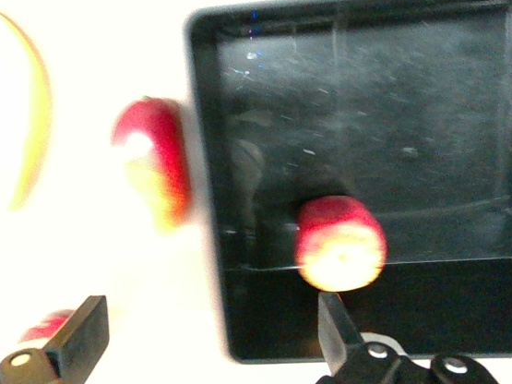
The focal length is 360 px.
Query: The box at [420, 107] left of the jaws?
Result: No
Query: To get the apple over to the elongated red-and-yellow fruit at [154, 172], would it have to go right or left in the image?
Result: Left
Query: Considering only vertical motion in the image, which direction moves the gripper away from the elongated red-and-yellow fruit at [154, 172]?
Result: Down
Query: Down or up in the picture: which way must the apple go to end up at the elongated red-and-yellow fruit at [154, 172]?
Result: Up
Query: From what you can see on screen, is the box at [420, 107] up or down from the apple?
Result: Up
